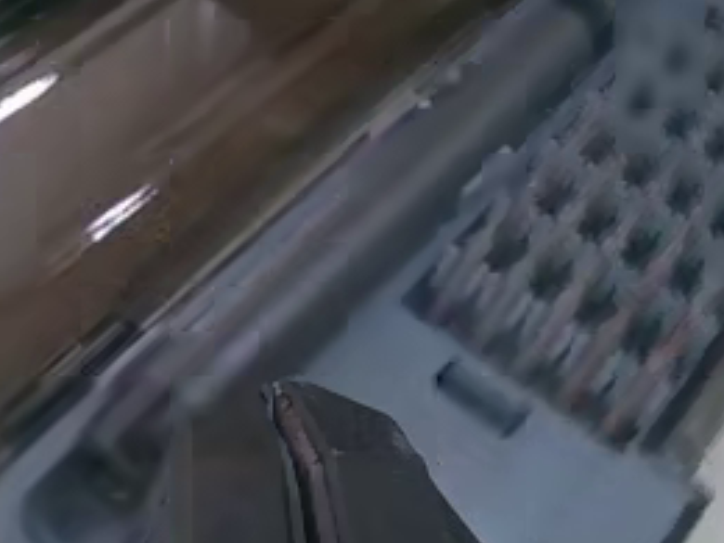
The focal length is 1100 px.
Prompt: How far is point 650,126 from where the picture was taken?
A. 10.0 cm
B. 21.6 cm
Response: B

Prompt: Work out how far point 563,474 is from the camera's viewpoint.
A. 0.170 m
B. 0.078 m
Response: A

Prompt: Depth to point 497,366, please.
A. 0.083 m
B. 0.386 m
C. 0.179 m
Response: C

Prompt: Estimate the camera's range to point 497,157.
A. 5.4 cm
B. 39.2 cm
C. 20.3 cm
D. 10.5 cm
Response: C

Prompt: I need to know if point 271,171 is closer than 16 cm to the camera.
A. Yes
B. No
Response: B

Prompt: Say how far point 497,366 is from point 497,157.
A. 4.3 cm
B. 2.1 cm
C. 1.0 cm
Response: A

